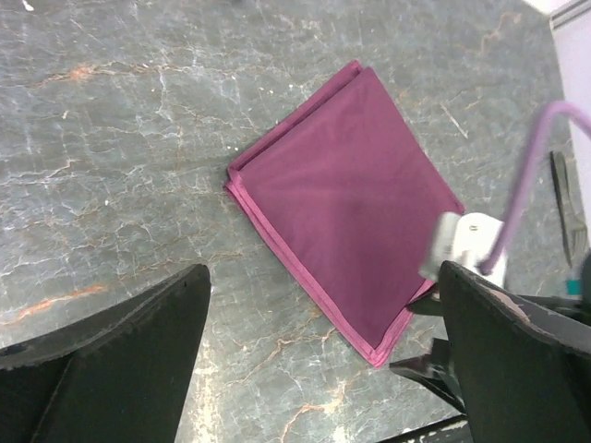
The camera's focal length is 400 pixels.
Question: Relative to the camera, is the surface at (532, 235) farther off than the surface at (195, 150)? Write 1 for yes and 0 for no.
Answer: 1

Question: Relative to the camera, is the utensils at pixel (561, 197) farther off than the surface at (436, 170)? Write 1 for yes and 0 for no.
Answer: 1

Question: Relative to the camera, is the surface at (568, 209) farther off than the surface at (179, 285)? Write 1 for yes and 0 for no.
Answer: 1

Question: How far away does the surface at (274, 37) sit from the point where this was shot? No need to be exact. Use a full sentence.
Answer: The camera is separated from the surface at (274, 37) by 42 cm.

